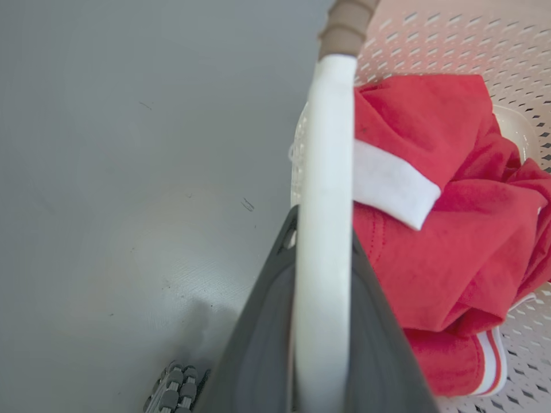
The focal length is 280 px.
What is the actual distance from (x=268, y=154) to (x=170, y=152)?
69 millimetres

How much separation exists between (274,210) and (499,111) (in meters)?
0.21

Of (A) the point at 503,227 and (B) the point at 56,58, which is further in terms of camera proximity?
(B) the point at 56,58

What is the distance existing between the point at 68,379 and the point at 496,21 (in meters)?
0.36

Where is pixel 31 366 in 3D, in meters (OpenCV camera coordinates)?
(-0.176, 0.116, 0.214)

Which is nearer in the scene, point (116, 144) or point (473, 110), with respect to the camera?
point (473, 110)

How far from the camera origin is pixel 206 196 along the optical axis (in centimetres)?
21.4

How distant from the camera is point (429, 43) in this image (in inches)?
5.42

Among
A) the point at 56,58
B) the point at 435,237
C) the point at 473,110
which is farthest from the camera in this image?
the point at 56,58

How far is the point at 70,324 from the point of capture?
0.701 feet

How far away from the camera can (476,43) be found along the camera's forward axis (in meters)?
0.14

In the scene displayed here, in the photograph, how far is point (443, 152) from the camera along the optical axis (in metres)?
0.12

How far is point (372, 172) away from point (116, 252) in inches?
7.35

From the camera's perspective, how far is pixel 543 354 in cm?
17.1

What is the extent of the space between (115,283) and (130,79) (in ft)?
0.47

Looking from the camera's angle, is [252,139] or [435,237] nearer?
[435,237]

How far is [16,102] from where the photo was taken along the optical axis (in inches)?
7.46

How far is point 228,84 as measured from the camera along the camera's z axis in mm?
205

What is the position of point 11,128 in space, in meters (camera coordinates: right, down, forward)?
(-0.171, -0.051, 0.191)

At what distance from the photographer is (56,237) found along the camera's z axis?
204mm

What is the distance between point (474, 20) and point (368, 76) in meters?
0.06

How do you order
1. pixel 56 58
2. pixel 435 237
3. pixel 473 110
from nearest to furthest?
pixel 435 237 → pixel 473 110 → pixel 56 58

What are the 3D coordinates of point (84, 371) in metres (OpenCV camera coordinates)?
(-0.141, 0.123, 0.220)
